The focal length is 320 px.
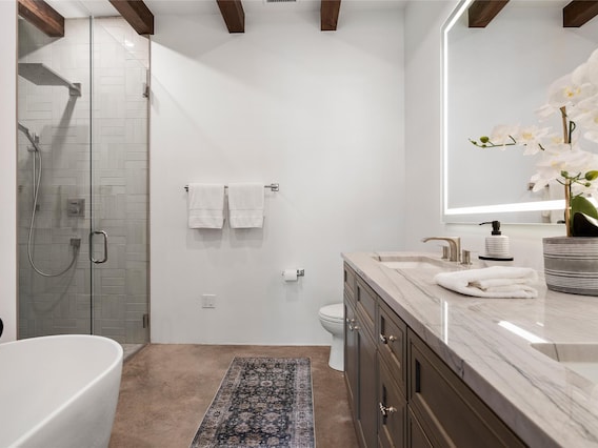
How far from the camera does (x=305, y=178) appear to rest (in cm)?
260

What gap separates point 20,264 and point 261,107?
6.19ft

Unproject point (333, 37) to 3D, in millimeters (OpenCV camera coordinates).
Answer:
(276, -1513, 2581)

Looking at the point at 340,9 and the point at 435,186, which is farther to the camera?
the point at 340,9

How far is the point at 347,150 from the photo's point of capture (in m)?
2.60

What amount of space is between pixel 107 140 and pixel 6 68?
106 cm

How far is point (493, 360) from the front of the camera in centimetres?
44

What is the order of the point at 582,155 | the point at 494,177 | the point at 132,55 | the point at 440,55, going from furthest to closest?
the point at 132,55, the point at 440,55, the point at 494,177, the point at 582,155

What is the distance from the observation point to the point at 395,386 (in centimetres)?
83

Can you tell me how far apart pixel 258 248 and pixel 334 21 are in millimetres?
1878

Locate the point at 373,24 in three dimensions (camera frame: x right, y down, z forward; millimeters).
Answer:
(596, -1606, 2571)

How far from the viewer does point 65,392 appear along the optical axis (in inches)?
46.2

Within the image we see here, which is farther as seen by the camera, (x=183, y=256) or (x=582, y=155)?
(x=183, y=256)

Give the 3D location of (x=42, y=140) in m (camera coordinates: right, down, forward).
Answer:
(-1.42, -0.46, 1.74)

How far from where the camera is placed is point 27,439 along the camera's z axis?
720mm

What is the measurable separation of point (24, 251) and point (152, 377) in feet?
3.52

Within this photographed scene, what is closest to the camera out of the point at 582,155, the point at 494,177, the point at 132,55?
the point at 582,155

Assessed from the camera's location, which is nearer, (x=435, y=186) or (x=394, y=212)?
(x=435, y=186)

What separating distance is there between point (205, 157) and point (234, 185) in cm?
36

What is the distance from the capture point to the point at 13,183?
4.09 ft

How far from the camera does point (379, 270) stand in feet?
3.99

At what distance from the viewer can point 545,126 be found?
111 centimetres

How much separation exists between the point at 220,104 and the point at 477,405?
264 cm
